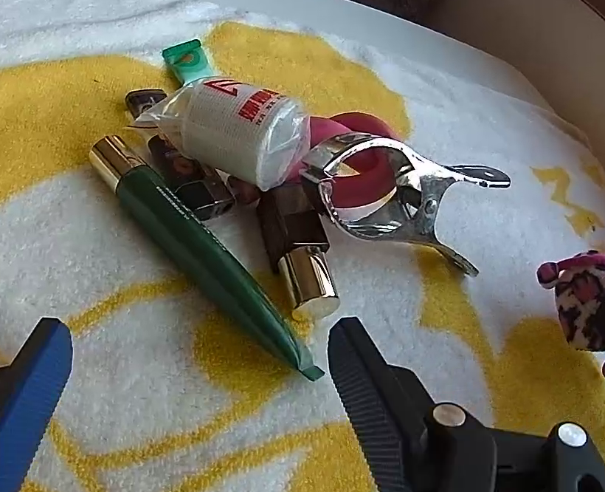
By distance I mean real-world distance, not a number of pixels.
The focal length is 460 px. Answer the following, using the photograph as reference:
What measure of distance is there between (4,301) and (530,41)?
0.795 metres

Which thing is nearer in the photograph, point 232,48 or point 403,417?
point 403,417

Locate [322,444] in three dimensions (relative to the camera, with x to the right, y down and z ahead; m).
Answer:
(0.009, 0.067, 0.144)

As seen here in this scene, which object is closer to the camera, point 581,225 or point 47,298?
point 47,298

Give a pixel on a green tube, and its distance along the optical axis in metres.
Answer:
(208,254), 0.151 metres

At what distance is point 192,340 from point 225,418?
0.029 metres

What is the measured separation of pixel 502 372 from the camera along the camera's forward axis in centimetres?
20.0

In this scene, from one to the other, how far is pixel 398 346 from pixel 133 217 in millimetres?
119

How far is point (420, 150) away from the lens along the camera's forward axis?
0.975ft

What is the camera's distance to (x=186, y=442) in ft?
0.415

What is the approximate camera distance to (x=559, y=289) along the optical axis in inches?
8.29

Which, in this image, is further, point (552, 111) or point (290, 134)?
point (552, 111)

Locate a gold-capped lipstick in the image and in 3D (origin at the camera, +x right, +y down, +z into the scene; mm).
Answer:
(300,254), at (-1, 3, 173)

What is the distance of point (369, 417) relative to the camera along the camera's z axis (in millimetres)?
93

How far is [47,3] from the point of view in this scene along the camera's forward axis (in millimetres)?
249

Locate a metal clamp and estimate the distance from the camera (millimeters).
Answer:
(407,195), 191 millimeters

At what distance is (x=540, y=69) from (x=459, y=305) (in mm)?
599

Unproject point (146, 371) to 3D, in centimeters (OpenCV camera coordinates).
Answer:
(-4.8, 4.1, 13.5)

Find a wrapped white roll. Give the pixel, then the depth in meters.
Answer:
[237,136], 0.158 meters

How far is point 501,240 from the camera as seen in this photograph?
269mm

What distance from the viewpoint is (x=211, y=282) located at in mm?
149
